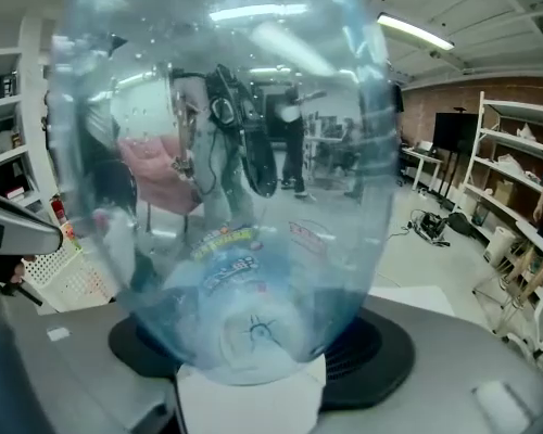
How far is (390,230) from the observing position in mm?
1592

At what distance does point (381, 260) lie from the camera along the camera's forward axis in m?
1.21

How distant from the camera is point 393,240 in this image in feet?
4.77

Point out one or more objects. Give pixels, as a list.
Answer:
- clear bottle (234, 141)

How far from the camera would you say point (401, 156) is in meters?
3.23

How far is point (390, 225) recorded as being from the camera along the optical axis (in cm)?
169.1

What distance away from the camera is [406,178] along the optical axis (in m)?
3.49
